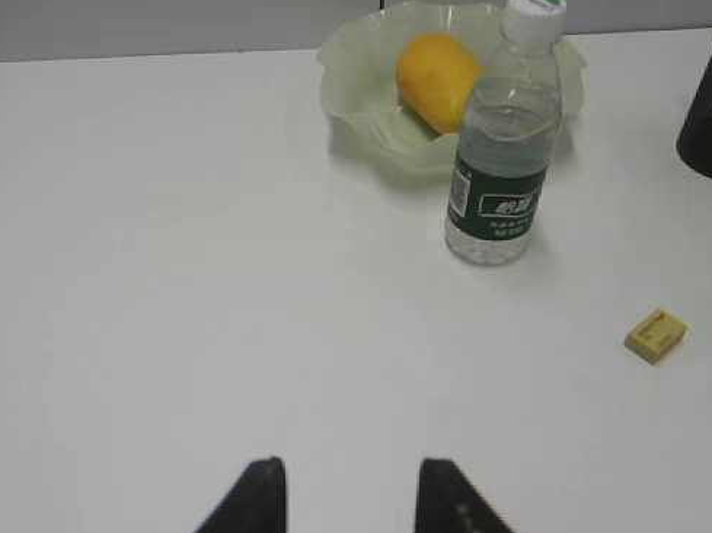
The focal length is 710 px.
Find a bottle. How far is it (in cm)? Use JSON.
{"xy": [513, 115], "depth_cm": 41.2}
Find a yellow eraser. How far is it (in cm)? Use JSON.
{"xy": [661, 329], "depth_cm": 43.8}
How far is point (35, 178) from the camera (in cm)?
55.9
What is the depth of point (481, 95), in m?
0.418
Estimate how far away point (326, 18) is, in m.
0.668
